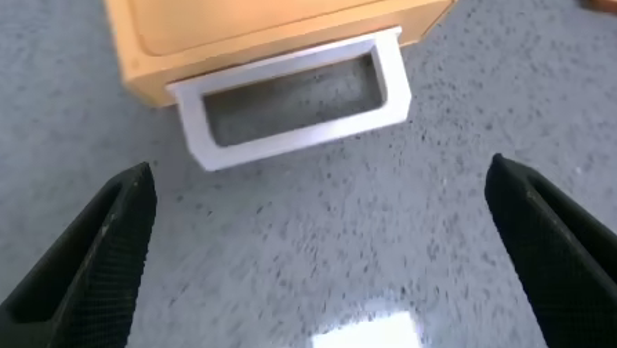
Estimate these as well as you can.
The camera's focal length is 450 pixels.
(1) Tell me the distance from the viewpoint to the spot at <605, 4>. [centimeters] Return JSON.
Solution: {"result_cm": 33.6}
(2) Give the depth of the handle at <291, 98> relative to the camera. [centimeters] Return JSON.
Solution: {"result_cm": 32.8}
(3) Please report the distance between the lens and the drawer at <267, 29>. [centimeters] Return JSON.
Solution: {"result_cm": 25.2}
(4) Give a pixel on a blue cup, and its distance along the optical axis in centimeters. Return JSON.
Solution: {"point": null, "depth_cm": null}
(5) Quick one: depth of the spot at <20, 339>, in centimeters? Return JSON.
Solution: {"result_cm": 6.5}
